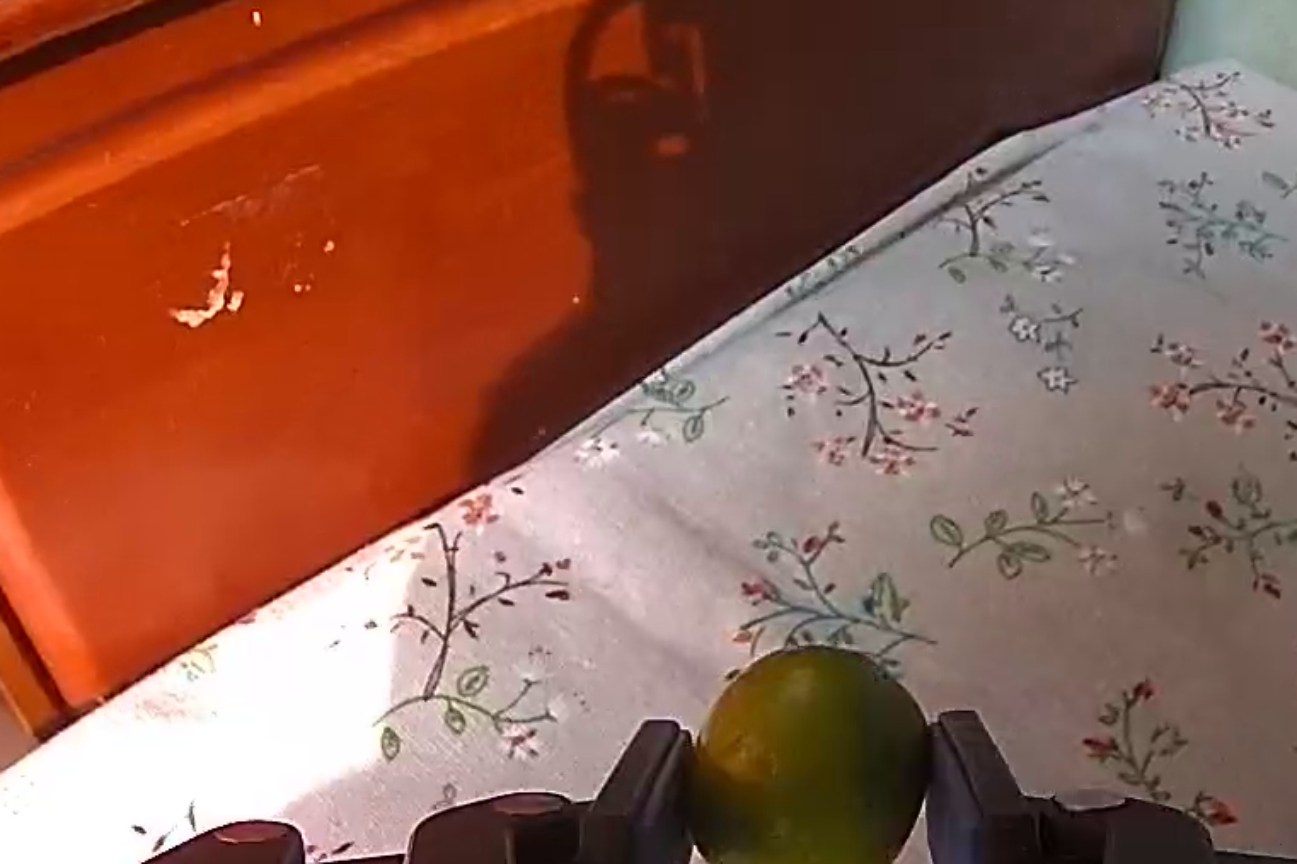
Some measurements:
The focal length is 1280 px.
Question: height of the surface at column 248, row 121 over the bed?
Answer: 0.105 meters

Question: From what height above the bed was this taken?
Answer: 0.222 meters

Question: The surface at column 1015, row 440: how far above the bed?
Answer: 0.000 meters

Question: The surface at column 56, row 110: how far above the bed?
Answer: 0.123 meters

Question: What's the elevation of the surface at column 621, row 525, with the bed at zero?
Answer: 0.000 meters

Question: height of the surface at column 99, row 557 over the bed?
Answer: 0.028 meters

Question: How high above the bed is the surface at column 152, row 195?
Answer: 0.099 meters

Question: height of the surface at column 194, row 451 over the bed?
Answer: 0.041 meters

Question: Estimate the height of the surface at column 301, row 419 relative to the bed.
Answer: 0.034 meters

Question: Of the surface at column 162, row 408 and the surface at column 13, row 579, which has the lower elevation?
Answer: The surface at column 13, row 579

